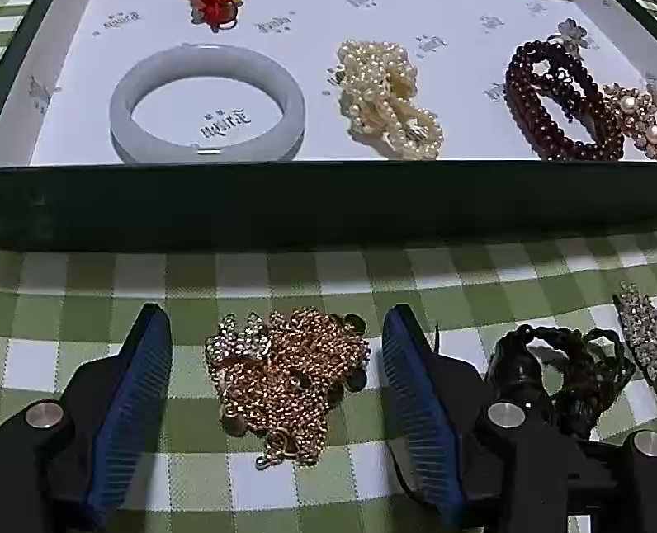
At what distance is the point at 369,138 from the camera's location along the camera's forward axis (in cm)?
17.9

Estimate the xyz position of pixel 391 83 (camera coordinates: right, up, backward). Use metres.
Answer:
(0.024, 0.066, -0.176)

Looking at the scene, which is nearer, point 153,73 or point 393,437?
point 393,437

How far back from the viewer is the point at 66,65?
6.99 inches

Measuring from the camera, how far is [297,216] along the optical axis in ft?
0.443

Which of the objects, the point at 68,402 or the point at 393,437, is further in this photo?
the point at 393,437

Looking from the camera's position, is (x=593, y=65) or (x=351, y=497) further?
(x=593, y=65)

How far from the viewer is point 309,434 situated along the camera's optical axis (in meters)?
0.118

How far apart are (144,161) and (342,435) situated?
0.326 ft

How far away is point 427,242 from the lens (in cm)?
15.8

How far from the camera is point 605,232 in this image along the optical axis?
0.573 ft

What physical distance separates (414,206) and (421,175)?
0.014 m

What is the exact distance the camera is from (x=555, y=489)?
66 millimetres

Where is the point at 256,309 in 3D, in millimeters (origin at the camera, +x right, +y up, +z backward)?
(-19, -12, -135)

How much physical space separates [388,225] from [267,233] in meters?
0.035

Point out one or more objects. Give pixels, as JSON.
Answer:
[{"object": "gold chain", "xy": [290, 382]}]

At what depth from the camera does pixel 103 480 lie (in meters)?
0.068

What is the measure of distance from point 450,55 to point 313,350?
0.165 metres
